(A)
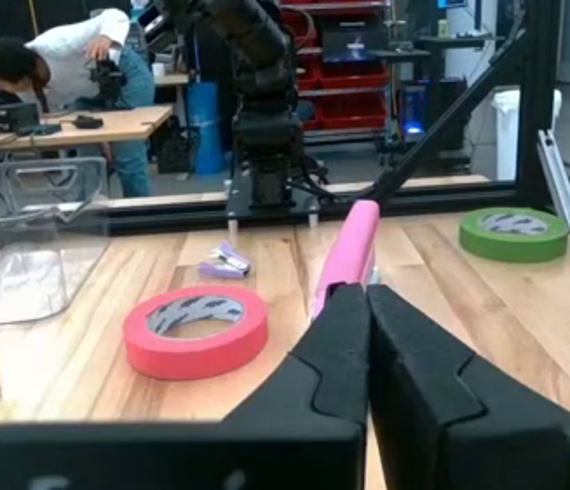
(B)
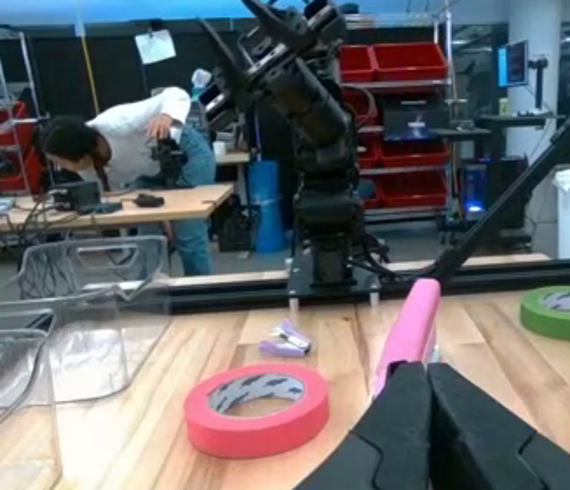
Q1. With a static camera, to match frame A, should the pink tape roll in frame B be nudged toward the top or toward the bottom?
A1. toward the top

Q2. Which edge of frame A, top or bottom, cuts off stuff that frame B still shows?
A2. top

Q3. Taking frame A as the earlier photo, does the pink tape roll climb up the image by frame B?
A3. no

